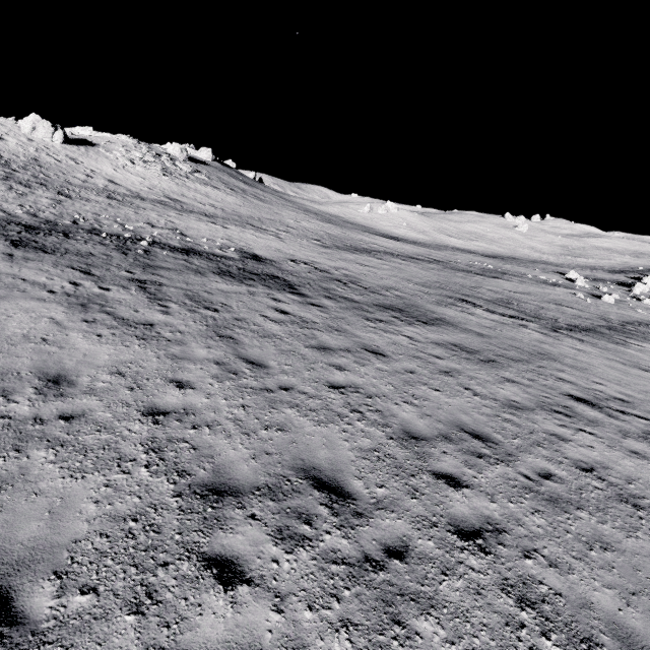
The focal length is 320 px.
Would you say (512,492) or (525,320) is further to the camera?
(525,320)

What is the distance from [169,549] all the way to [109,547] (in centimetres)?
69

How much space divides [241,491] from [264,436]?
4.17ft

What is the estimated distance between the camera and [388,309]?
613 inches

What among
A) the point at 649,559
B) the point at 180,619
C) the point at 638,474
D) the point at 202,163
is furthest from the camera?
the point at 202,163

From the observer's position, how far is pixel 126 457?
517cm

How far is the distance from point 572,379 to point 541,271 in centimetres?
4187

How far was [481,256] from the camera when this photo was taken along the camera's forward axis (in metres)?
54.2

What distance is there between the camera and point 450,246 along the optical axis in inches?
2557

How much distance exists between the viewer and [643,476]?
736 centimetres

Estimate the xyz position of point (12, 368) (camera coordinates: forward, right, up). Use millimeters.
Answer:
(6547, -6291, -870)

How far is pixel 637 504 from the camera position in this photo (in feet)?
21.3

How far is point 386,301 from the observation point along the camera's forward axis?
55.2ft

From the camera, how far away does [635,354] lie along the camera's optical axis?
16.4 metres

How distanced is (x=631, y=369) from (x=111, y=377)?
19.6 meters

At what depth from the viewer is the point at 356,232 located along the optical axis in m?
46.5

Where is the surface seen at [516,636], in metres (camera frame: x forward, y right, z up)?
(3.93, 2.32, -3.77)

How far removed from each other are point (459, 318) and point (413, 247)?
1235 inches

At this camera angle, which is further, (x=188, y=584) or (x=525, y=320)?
(x=525, y=320)

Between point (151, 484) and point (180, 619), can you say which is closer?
point (180, 619)

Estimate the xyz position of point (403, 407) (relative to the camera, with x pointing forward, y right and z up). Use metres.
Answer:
(8.03, 1.95, -2.05)

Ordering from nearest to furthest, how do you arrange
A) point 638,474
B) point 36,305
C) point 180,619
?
point 180,619 → point 638,474 → point 36,305

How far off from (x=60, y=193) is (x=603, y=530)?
3461 cm
